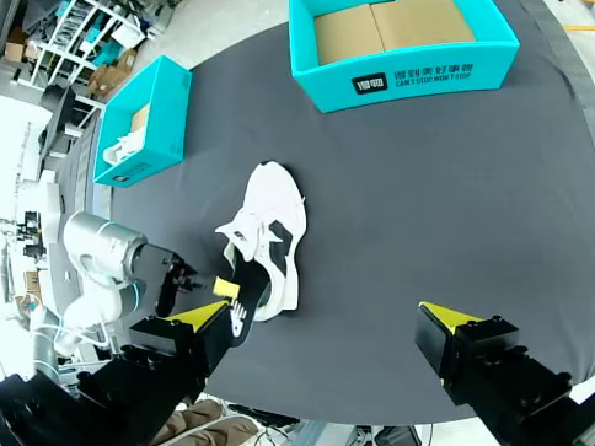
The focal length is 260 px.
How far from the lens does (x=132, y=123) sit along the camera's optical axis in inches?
31.57

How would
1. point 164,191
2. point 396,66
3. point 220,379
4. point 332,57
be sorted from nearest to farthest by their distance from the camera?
point 396,66
point 332,57
point 220,379
point 164,191

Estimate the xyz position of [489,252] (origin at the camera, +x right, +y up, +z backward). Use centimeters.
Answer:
(32.0, -5.4, -34.4)

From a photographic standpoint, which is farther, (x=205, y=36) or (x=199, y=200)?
(x=205, y=36)

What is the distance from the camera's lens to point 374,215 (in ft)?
1.418

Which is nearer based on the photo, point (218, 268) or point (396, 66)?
point (396, 66)

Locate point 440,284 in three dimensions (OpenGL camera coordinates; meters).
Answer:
(0.238, -0.107, -0.379)

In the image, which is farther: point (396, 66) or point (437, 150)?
point (437, 150)

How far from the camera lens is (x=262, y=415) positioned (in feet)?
2.885

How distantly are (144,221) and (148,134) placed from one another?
0.301m

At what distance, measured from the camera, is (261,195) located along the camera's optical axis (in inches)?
18.06

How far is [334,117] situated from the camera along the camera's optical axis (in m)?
0.468

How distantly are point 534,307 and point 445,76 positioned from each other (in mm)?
442

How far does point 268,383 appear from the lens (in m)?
0.511

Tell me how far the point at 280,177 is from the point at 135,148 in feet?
1.630

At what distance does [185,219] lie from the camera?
24.59 inches

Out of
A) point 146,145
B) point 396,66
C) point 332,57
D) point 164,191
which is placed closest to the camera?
point 396,66

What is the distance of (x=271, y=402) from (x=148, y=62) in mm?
3431

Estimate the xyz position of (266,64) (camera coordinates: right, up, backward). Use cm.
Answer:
(-8.6, 38.6, -54.6)

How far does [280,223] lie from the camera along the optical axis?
1.486 feet

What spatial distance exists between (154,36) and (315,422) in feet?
13.100

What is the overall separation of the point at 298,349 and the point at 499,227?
44.5 cm

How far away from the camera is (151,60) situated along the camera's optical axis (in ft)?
7.384
